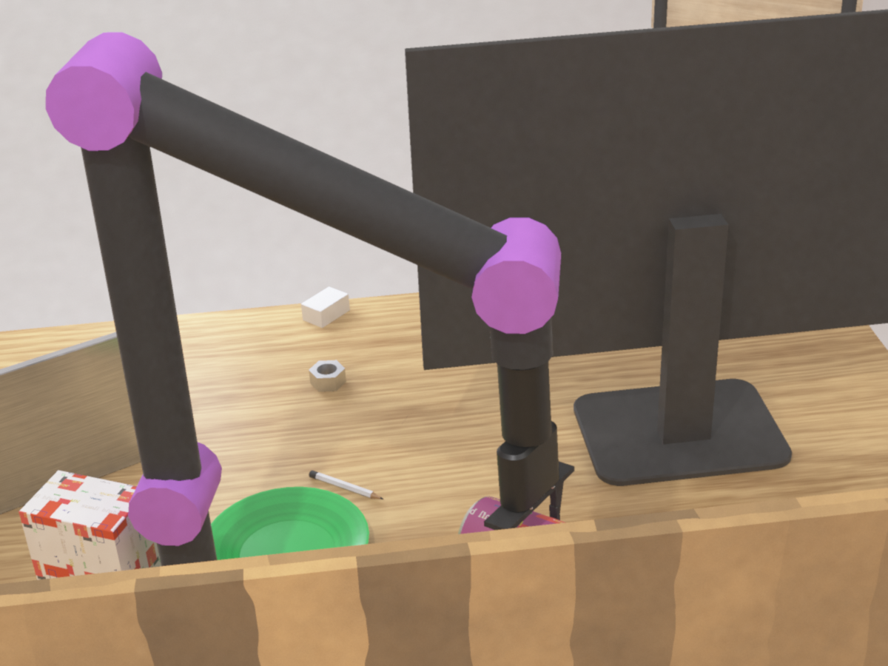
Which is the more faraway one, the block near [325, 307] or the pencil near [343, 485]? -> The block.
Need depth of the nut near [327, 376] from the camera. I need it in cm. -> 160 cm.
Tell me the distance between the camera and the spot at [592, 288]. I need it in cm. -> 139 cm.
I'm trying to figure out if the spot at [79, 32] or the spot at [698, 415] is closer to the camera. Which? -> The spot at [698, 415].
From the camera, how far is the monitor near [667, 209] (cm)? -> 135 cm.
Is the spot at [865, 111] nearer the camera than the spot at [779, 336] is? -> Yes.
